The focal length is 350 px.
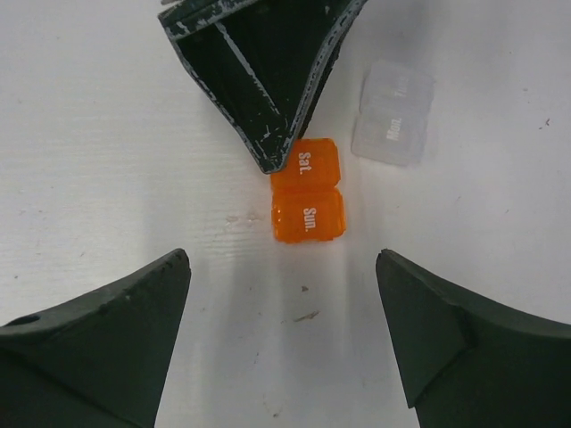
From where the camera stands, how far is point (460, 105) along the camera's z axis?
23.8 cm

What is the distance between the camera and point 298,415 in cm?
19.6

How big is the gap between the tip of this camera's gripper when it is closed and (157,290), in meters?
0.055

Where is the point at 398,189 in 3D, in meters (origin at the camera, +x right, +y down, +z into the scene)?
(0.072, -0.017, 0.224)

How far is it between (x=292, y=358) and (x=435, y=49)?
9.00 inches

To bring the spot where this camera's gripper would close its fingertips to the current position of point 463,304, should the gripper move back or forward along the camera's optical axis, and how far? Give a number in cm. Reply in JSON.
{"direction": "back", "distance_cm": 6.2}

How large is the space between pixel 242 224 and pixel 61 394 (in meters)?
0.147

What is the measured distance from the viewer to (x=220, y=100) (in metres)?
0.152

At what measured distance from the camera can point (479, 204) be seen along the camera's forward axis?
22.8 cm

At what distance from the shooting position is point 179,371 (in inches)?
7.60

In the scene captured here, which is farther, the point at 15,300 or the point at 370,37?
the point at 370,37

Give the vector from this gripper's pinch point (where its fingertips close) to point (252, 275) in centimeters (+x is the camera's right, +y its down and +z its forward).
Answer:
(-1.9, 1.7, 5.6)

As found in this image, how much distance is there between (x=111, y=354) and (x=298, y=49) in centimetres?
12.1

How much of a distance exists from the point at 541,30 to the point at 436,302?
27.2 centimetres

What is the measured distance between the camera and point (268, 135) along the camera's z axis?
0.165 meters

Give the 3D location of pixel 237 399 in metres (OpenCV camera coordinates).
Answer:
(-0.028, 0.103, 0.194)

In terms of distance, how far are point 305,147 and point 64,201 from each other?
0.143 m

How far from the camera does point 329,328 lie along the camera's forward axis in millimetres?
206

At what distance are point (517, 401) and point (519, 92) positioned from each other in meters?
0.251

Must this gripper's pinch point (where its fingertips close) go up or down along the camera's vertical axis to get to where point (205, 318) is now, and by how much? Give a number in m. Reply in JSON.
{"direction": "down", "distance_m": 0.041}

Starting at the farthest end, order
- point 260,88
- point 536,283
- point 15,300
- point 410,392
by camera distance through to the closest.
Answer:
point 536,283, point 15,300, point 260,88, point 410,392

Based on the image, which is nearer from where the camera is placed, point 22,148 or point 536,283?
point 22,148

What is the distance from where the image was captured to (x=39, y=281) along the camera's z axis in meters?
0.192

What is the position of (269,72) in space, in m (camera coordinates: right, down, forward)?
(-0.007, -0.060, 0.143)

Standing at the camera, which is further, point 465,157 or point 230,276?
point 465,157

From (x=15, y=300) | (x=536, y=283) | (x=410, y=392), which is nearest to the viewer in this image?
(x=410, y=392)

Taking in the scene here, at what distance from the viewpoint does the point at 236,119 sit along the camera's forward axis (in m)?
0.161
